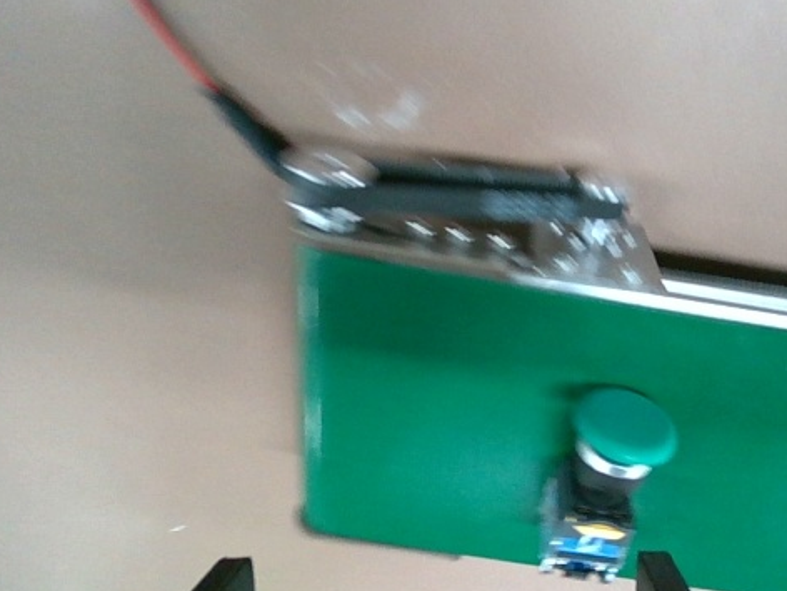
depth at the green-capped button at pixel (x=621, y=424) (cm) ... 24.9
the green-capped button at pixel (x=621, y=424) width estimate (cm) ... 3.9
